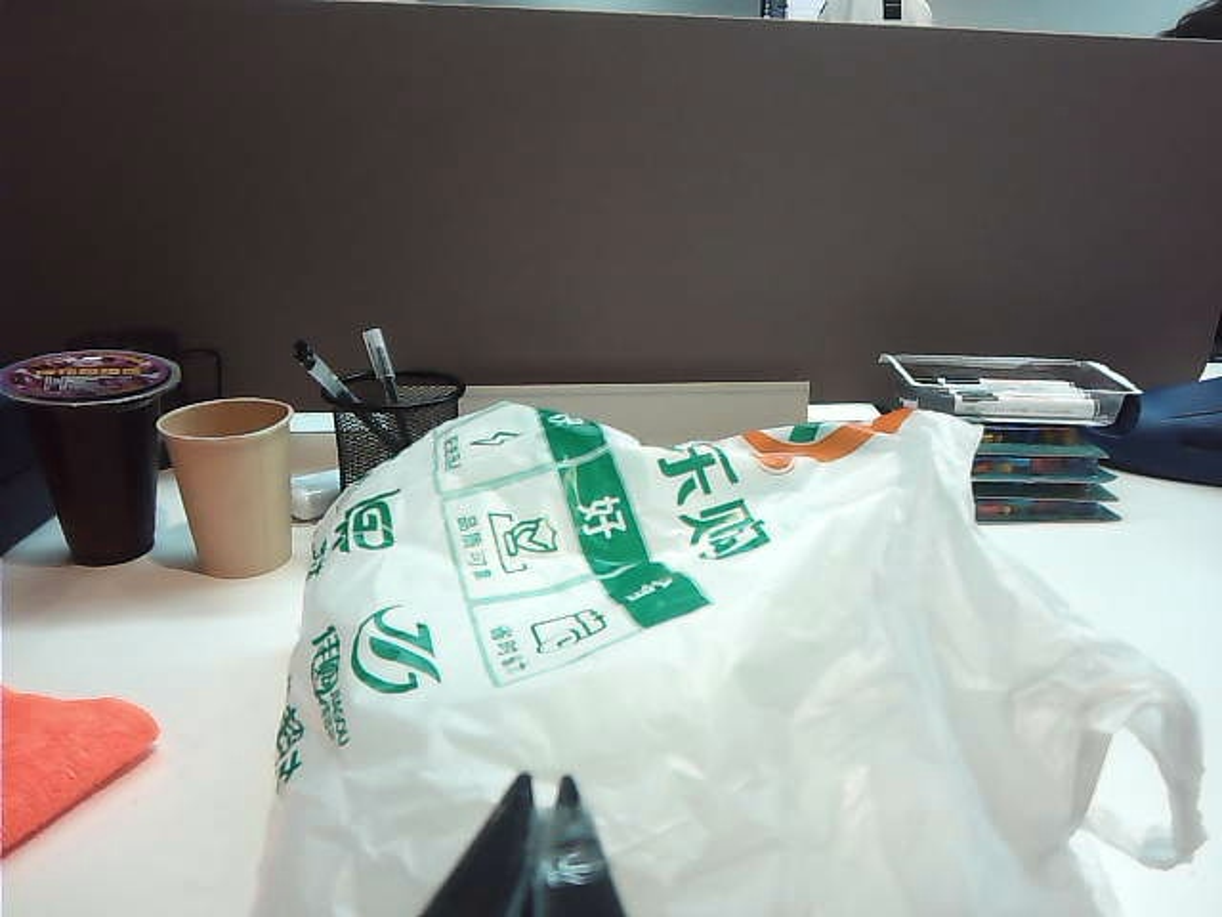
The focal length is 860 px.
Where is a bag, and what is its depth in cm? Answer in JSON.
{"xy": [812, 705], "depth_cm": 26.5}
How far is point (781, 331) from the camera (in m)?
0.79
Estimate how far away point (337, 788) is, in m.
0.22
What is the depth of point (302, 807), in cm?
22.3
